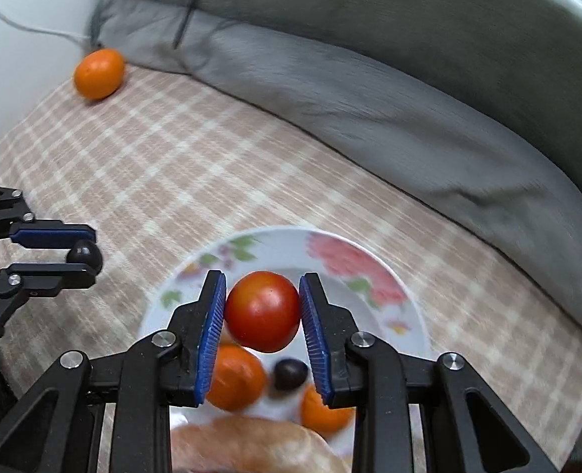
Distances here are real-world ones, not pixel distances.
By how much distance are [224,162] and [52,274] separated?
0.593ft

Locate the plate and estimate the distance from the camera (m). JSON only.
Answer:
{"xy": [357, 260], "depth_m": 0.197}

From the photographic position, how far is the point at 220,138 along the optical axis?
282 mm

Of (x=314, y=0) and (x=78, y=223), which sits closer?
(x=314, y=0)

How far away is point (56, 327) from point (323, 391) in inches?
9.34

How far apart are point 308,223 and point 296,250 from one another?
45 mm

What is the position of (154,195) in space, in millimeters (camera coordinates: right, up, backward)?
(-121, 35, -253)

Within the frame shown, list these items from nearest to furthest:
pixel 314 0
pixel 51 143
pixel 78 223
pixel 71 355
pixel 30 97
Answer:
pixel 71 355 → pixel 314 0 → pixel 78 223 → pixel 51 143 → pixel 30 97

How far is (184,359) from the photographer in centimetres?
7.4

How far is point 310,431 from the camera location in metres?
0.145

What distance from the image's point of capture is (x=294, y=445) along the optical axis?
13.6 cm

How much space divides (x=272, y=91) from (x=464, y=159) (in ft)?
0.594

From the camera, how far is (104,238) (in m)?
0.234

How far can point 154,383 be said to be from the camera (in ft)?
0.204

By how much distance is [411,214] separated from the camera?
244 millimetres

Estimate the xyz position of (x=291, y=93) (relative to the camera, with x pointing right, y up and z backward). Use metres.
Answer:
(0.003, 0.127, -0.253)

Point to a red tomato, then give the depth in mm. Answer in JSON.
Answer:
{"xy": [263, 310], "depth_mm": 107}

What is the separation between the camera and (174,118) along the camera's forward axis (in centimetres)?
29.5

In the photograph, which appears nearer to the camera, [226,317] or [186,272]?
[226,317]
